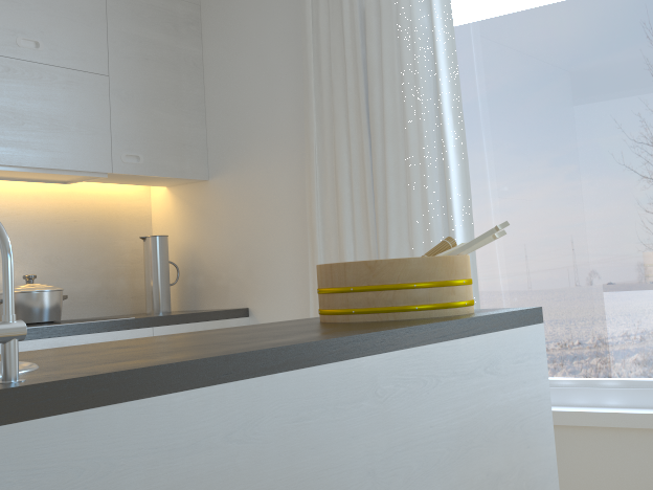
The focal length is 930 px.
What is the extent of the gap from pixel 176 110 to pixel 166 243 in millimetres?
616

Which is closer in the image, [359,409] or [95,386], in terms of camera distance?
[95,386]

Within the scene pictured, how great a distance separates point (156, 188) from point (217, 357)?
330 centimetres

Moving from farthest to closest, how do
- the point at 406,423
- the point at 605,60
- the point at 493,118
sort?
the point at 493,118 > the point at 605,60 > the point at 406,423

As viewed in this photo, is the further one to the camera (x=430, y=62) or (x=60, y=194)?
(x=60, y=194)

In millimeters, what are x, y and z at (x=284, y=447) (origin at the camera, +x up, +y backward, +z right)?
(-308, -1452, -65)

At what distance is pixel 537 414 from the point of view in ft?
7.38

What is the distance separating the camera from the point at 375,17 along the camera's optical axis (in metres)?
3.72

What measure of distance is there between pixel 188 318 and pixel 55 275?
26.0 inches

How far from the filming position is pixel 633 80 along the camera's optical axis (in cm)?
330

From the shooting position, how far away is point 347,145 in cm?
381

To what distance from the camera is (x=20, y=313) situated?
3.62 meters

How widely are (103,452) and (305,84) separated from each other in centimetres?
294

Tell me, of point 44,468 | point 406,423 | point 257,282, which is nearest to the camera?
point 44,468

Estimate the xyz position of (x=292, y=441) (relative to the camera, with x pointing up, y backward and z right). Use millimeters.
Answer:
(-303, -1470, -53)

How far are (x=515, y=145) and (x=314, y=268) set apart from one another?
974 millimetres

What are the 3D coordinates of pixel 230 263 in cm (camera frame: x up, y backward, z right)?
(-8, -426, -44)

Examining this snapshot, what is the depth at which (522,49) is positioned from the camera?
354 centimetres

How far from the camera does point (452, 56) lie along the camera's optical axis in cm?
359

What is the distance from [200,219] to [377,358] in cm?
279

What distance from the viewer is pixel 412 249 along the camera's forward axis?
3.59 m

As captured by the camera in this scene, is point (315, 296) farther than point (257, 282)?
No

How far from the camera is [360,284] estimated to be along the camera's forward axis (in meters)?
2.12
